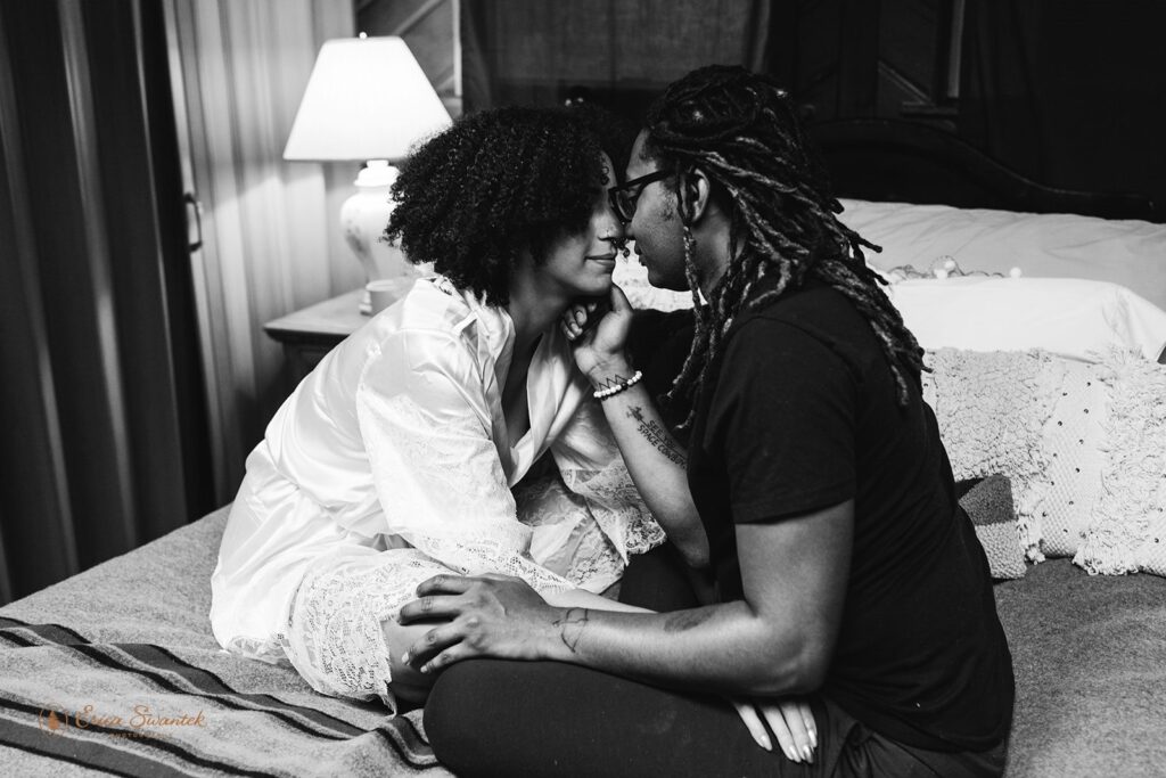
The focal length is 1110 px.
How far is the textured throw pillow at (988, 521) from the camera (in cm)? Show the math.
Edge pixels: (982, 477), (1002, 581)
Physical size: about 15.2 cm
Size in the image = sqrt((1002 - 982)^2 + (581 - 477)^2) = 106 px
Depth = focal length * physical size / size in the image = 1110 * 15.2 / 106 = 159.2 cm
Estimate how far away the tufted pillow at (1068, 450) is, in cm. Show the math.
Edge pixels: (1077, 367), (1066, 556)
Physical size: about 27.5 cm
Size in the image = sqrt((1077 - 1066)^2 + (556 - 367)^2) = 189 px
Depth = focal length * physical size / size in the image = 1110 * 27.5 / 189 = 161.5 cm
